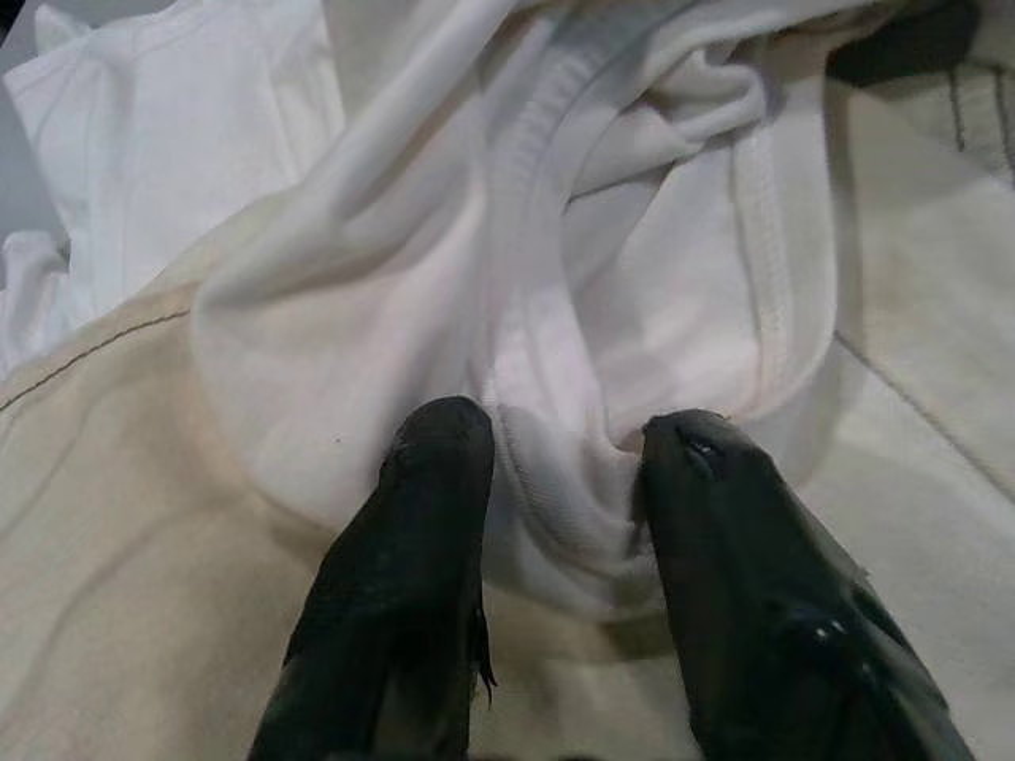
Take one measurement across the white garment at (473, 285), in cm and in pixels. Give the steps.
Physical size ≈ 10.0 cm
Edges: (224, 264), (833, 317)
Size in the image = √((833 − 224)² + (317 − 264)²) = 611 px
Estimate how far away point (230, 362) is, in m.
0.102
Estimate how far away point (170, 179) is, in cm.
26.2
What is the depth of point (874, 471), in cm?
10.4
